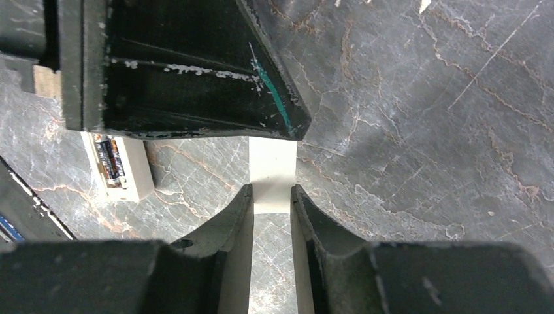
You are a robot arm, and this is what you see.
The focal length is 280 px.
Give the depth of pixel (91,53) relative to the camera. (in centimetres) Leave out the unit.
7.0
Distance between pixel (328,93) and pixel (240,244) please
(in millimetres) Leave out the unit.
111
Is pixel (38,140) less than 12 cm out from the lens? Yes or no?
No
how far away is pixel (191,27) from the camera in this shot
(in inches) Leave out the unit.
3.4
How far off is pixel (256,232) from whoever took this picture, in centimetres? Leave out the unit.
21.0
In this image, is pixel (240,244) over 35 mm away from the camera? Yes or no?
Yes
